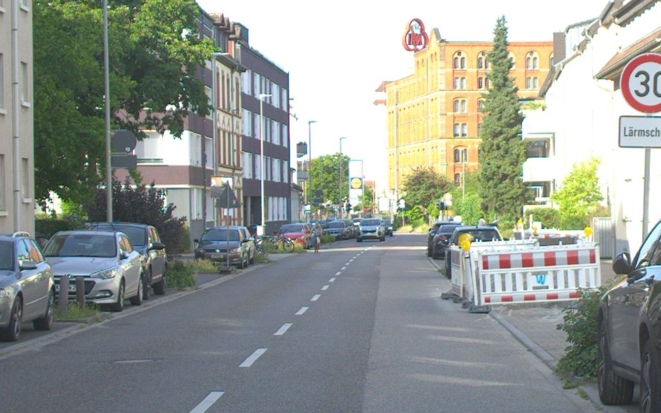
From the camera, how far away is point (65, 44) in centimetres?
6816

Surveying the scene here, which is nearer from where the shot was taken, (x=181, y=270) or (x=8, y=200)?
(x=181, y=270)

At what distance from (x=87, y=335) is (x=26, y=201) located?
2649 centimetres

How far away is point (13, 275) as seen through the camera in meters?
24.8

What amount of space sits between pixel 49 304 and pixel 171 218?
1959cm

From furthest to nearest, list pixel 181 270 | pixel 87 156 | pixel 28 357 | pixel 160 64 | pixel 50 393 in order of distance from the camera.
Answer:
1. pixel 160 64
2. pixel 87 156
3. pixel 181 270
4. pixel 28 357
5. pixel 50 393

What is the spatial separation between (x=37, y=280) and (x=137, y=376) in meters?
6.96

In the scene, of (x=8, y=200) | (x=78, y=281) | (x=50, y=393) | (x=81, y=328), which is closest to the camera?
(x=50, y=393)

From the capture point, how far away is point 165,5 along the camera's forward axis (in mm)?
77128

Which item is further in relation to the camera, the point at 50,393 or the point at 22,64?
the point at 22,64

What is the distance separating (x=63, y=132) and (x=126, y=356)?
4498 cm

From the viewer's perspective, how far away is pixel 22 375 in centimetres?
1880

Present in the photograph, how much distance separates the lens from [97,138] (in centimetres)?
6650

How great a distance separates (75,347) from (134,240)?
37.3 feet

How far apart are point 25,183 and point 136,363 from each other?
32.0 meters

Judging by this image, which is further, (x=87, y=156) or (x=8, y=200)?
(x=87, y=156)

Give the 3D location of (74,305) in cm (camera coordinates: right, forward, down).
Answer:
(-416, 3002, 160)

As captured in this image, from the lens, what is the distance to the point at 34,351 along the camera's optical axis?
22.3 metres

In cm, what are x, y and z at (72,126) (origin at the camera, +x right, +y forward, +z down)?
(-917, 6586, -282)

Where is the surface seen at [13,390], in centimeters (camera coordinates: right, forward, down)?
(-295, 1719, 170)

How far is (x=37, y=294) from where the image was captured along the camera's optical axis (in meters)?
25.3

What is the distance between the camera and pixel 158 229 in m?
40.4

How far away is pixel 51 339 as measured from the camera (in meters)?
24.6
